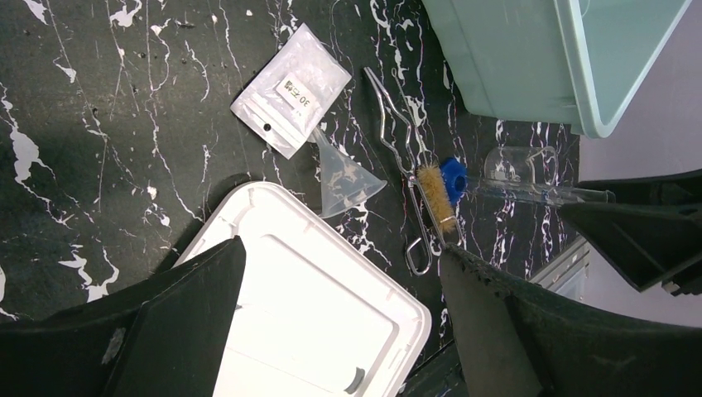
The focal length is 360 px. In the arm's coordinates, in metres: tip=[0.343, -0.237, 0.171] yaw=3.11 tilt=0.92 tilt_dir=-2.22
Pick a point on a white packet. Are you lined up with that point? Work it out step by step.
White packet: pixel (286, 99)
Spot straight below the gripper: (225, 199)
Error right in the image ≈ 0.051 m
Error up in the image ≈ 0.074 m
Image right, in the arm's axes = (cos(yaw), sin(yaw)) = (cos(3.11), sin(3.11)) = (-1.000, 0.032)
Image up, in the arm's axes = (-sin(yaw), cos(yaw)) = (-0.032, -1.000)
Move = error right · image right + error up · image up = 0.051 · (-1.000, 0.032) + 0.074 · (-0.032, -1.000) = (-0.053, -0.072) m
Target = tip + move = (0.343, -0.237) + (-0.053, -0.072) = (0.290, -0.309) m
Length of the move = √((-0.053)² + (-0.072)²) = 0.089 m
Lined up (within 0.02 m)? 0.089 ≥ 0.02, so no
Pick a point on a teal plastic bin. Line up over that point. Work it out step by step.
Teal plastic bin: pixel (551, 58)
Spot straight below the gripper: (225, 199)
Error right in the image ≈ 0.239 m
Error up in the image ≈ 0.110 m
Image right, in the arm's axes = (cos(yaw), sin(yaw)) = (cos(3.11), sin(3.11)) = (-1.000, 0.032)
Image up, in the arm's axes = (-sin(yaw), cos(yaw)) = (-0.032, -1.000)
Move = error right · image right + error up · image up = 0.239 · (-1.000, 0.032) + 0.110 · (-0.032, -1.000) = (-0.243, -0.102) m
Target = tip + move = (0.343, -0.237) + (-0.243, -0.102) = (0.100, -0.339) m
Length of the move = √((-0.243)² + (-0.102)²) = 0.264 m
Lined up to begin with (within 0.02 m)? 0.264 ≥ 0.02, so no
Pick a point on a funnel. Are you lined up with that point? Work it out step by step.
Funnel: pixel (352, 185)
Spot straight below the gripper: (225, 199)
Error right in the image ≈ 0.120 m
Error up in the image ≈ 0.001 m
Image right, in the arm's axes = (cos(yaw), sin(yaw)) = (cos(3.11), sin(3.11)) = (-1.000, 0.032)
Image up, in the arm's axes = (-sin(yaw), cos(yaw)) = (-0.032, -1.000)
Move = error right · image right + error up · image up = 0.120 · (-1.000, 0.032) + 0.001 · (-0.032, -1.000) = (-0.120, 0.003) m
Target = tip + move = (0.343, -0.237) + (-0.120, 0.003) = (0.223, -0.234) m
Length of the move = √((-0.120)² + 0.003²) = 0.120 m
Lined up (within 0.02 m)? 0.120 ≥ 0.02, so no
